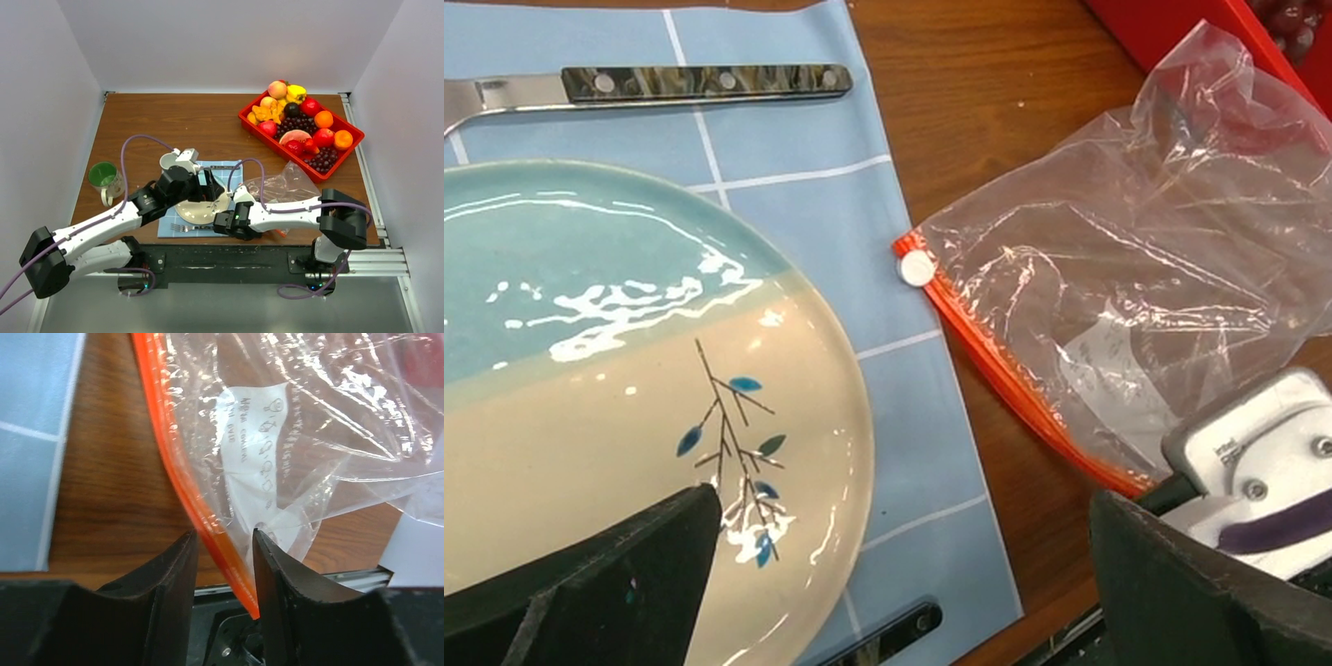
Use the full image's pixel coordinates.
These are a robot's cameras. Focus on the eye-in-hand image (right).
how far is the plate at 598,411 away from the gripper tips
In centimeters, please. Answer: About 14cm.
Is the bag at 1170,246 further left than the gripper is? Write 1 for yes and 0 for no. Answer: 0
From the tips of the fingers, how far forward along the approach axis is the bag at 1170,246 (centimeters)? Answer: 20cm along the approach axis.
